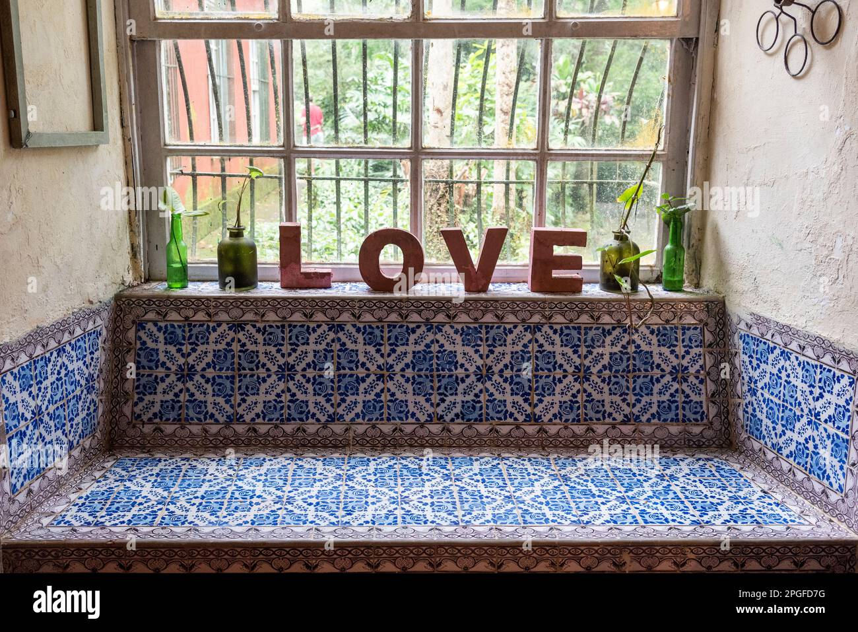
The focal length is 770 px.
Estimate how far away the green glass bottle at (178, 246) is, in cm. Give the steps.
Endpoints: (176, 212), (177, 289)
Physical size ≈ 27.3 cm
Apparent size = √((177 - 176)² + (289 - 212)²) = 77 px
Depth = focal length × physical size / apparent size = 770 × 27.3 / 77 = 273.0 cm
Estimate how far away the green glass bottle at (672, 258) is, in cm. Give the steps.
Endpoints: (675, 216), (672, 291)
Physical size ≈ 26.9 cm
Apparent size = √((675 - 672)² + (291 - 216)²) = 75 px
Depth = focal length × physical size / apparent size = 770 × 26.9 / 75 = 276.2 cm
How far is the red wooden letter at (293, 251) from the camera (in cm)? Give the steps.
Endpoints: (296, 222), (296, 289)
Physical size ≈ 23.8 cm
Apparent size = 289 - 222 = 67 px
Depth = focal length × physical size / apparent size = 770 × 23.8 / 67 = 273.5 cm
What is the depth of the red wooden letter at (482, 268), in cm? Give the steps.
Endpoints: (440, 231), (507, 231)
Physical size ≈ 23.7 cm
Apparent size = 507 - 440 = 67 px
Depth = focal length × physical size / apparent size = 770 × 23.7 / 67 = 272.4 cm
